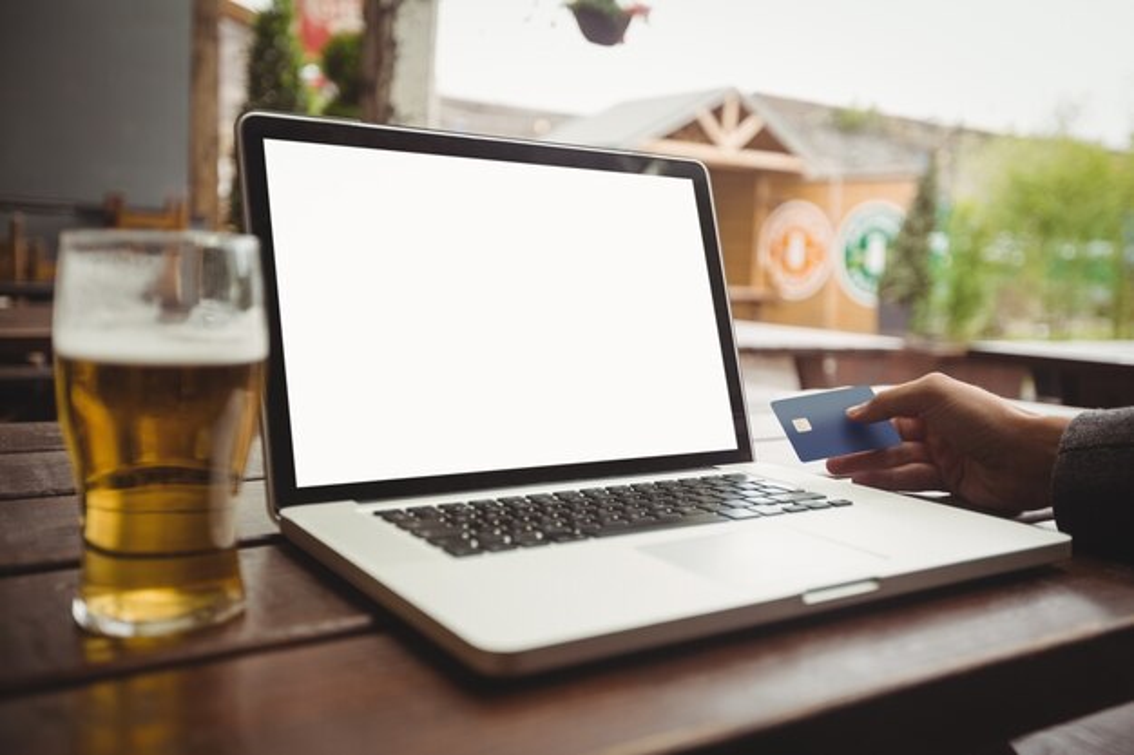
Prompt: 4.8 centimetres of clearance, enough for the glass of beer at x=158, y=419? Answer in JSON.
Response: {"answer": false}

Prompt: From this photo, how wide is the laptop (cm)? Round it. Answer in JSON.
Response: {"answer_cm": 31}

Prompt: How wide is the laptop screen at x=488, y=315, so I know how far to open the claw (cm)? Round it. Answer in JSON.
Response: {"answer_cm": 28}

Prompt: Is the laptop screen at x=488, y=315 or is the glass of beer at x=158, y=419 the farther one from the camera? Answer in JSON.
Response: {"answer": "laptop screen"}

